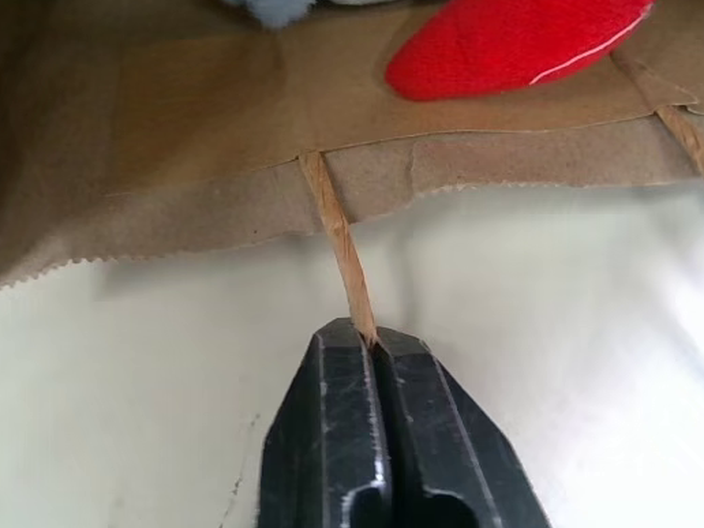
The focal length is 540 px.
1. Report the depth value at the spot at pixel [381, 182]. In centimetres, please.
approximately 11.1 centimeters
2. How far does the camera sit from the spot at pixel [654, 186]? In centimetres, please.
approximately 12.2 centimeters
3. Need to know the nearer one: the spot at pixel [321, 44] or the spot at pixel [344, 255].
the spot at pixel [344, 255]
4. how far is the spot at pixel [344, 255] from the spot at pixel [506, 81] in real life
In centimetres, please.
approximately 5.0 centimeters
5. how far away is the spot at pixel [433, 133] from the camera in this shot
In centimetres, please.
approximately 11.5 centimeters
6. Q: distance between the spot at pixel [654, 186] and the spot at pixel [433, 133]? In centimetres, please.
approximately 5.1 centimeters
